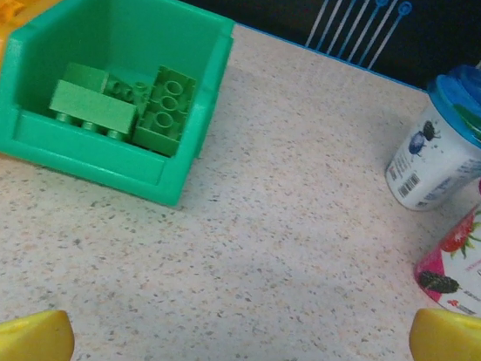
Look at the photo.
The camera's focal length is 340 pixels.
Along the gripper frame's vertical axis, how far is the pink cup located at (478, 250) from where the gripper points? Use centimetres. Move the gripper 5.3 centimetres down.
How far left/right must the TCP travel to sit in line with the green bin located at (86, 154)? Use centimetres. Maybe 9.1 centimetres to the left.
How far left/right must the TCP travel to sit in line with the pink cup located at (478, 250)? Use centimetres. Maybe 15.6 centimetres to the right.
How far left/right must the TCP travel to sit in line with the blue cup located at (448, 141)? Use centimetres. Maybe 16.9 centimetres to the right.
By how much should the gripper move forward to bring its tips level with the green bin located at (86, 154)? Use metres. Roughly 0.125 metres.
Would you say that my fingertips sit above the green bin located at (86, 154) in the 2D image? No.
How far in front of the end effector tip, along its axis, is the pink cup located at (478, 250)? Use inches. About 4.5 inches, forward only.
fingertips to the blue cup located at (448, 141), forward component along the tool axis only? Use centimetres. Approximately 19.8 centimetres.
